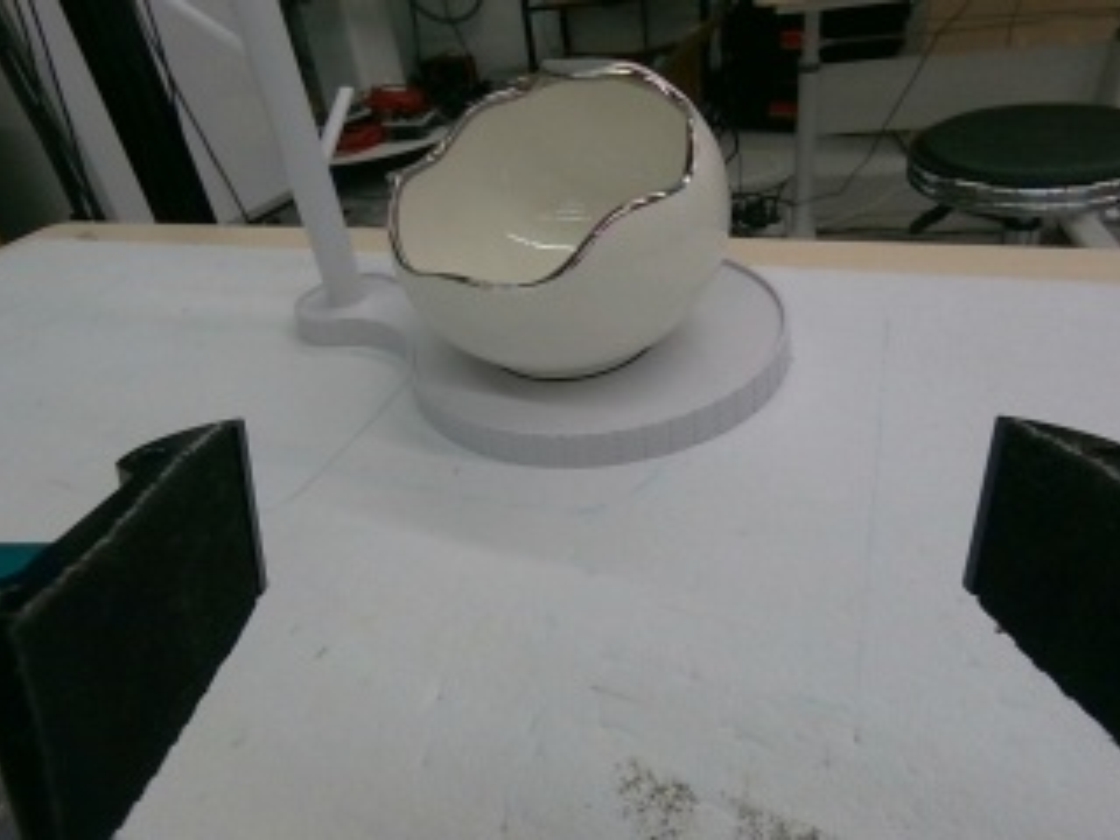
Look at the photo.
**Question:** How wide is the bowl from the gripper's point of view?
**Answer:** 12.5 cm.

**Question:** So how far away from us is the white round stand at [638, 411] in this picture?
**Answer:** 28.8 cm.

